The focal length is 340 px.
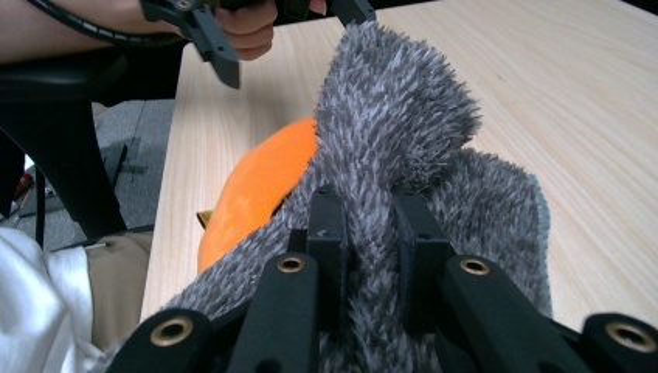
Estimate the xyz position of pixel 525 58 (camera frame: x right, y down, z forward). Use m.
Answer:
(0.224, -0.147, 0.380)

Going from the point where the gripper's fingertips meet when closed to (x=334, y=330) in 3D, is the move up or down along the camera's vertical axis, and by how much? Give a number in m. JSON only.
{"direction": "down", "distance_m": 0.024}

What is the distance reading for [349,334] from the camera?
79mm

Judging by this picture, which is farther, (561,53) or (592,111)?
(561,53)

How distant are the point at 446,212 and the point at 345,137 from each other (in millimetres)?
40

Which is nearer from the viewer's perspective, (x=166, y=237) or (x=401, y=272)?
(x=401, y=272)

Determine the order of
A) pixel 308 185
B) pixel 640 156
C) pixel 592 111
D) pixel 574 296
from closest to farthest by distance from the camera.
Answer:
pixel 308 185 → pixel 574 296 → pixel 640 156 → pixel 592 111

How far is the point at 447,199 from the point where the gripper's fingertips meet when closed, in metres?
0.030

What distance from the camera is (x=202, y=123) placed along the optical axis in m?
0.334

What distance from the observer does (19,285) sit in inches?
10.29

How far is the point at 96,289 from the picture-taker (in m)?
0.298

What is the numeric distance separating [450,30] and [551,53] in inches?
4.81

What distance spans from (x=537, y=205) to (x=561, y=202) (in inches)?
5.85

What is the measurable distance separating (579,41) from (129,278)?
554mm

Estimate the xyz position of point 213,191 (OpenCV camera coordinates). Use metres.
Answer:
(-0.092, 0.003, 0.270)

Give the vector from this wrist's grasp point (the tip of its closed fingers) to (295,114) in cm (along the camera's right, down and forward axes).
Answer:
(-4.1, -8.1, 22.1)

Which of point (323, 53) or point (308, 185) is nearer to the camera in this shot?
point (308, 185)

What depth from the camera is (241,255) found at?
0.298 ft

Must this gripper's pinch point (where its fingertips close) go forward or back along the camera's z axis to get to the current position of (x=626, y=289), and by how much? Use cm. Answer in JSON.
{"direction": "forward", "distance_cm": 8.3}

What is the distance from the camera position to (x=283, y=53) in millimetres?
424

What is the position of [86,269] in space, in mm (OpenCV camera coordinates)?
(-225, 76, 310)

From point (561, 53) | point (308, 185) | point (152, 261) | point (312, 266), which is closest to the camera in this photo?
point (312, 266)

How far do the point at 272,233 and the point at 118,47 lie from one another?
1.230 feet

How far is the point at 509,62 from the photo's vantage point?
37.4 centimetres

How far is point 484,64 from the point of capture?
0.375 meters

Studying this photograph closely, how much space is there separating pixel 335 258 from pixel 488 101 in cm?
31.4

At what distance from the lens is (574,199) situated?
0.791 ft
